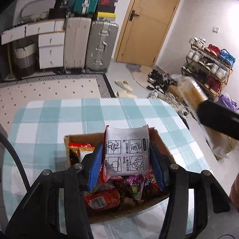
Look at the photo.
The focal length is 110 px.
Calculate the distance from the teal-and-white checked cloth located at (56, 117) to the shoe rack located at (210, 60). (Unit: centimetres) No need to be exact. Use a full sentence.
As the crow flies, the teal-and-white checked cloth located at (56, 117) to the shoe rack located at (210, 60) is 167 centimetres.
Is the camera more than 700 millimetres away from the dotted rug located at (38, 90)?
yep
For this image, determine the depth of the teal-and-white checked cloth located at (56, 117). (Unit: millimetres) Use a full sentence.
Along the camera's viewing axis, the teal-and-white checked cloth located at (56, 117) is 333 millimetres out.
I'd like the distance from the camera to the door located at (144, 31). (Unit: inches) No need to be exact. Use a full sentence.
Seen from the camera, the door located at (144, 31) lies at a depth of 62 inches.
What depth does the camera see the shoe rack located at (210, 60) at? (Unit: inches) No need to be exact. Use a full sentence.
From the lens, the shoe rack located at (210, 60) is about 37 inches away.
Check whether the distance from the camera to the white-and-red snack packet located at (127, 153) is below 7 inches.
yep
